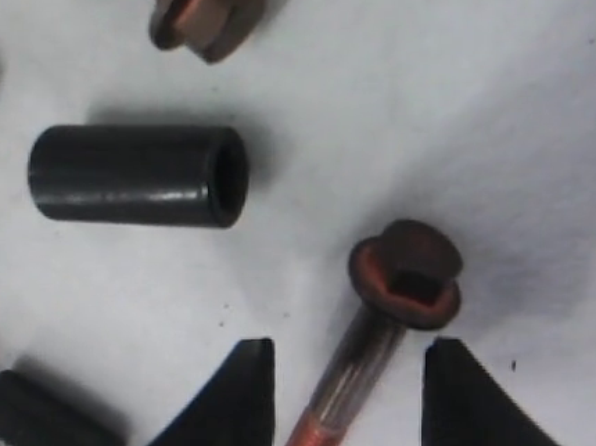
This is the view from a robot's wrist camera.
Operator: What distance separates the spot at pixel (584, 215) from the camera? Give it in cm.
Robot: about 11.1 centimetres
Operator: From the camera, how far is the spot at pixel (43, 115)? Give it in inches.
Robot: about 5.3 inches
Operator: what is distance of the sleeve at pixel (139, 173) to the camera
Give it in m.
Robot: about 0.116 metres
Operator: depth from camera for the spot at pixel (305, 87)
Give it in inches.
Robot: about 4.6 inches
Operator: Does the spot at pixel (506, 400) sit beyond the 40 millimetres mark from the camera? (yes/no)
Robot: yes
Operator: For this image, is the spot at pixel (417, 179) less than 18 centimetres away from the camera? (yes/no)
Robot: yes
